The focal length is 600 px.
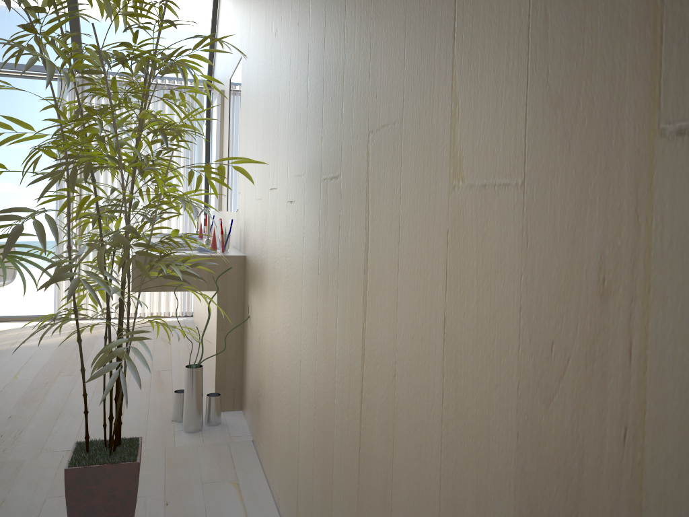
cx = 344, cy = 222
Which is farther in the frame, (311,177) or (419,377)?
(311,177)

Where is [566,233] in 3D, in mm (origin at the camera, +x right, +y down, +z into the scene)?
(223, 11, 597)

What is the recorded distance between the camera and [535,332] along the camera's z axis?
0.64 meters

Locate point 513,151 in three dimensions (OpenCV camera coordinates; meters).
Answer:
(0.20, -0.08, 0.69)

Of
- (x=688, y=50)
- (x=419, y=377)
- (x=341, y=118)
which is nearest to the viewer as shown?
(x=688, y=50)

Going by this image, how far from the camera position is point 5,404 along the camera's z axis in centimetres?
297

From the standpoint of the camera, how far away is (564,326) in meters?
0.60

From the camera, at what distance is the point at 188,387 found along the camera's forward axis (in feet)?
8.71

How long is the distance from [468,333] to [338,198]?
0.66 meters

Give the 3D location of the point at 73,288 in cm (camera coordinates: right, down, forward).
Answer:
(-68, 17, 150)

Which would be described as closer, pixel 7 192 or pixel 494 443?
pixel 494 443

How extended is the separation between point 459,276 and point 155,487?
1.79m

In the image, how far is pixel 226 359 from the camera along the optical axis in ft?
9.64

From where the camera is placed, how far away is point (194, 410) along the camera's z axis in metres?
2.66

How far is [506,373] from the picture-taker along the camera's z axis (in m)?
0.70

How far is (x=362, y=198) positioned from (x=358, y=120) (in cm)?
17

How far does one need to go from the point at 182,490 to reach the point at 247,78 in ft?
6.24

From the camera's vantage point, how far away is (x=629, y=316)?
0.51m

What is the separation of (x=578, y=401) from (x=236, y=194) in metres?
2.99

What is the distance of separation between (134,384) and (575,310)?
322 cm

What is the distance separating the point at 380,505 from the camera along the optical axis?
1.08 m

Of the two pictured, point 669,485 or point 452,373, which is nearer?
point 669,485

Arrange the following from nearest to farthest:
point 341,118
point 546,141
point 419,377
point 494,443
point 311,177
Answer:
point 546,141, point 494,443, point 419,377, point 341,118, point 311,177
